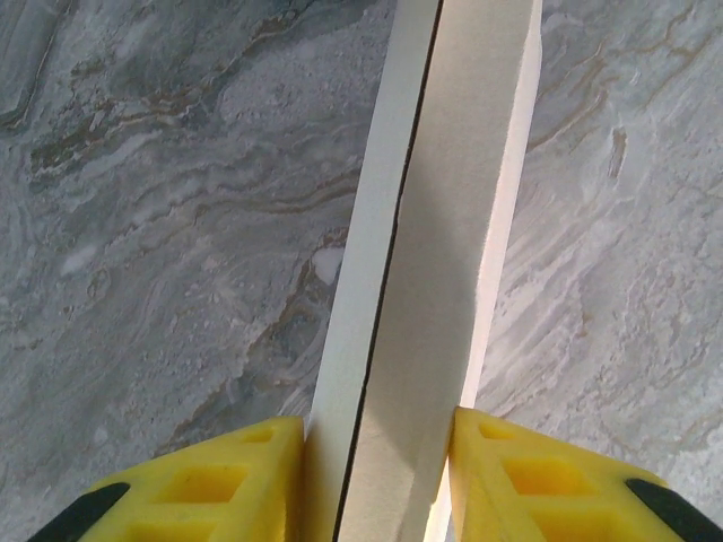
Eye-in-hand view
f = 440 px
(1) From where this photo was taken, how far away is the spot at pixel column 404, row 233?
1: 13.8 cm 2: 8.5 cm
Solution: 2
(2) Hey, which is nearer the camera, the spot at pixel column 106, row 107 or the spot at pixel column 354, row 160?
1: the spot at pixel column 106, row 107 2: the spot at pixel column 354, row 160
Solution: 2
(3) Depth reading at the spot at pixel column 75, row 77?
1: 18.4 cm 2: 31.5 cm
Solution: 2
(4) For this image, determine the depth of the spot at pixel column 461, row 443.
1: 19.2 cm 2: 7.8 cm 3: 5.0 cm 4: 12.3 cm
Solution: 2
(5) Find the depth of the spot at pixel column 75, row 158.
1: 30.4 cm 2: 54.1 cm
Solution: 1
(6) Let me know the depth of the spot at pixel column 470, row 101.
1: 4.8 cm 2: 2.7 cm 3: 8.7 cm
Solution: 3
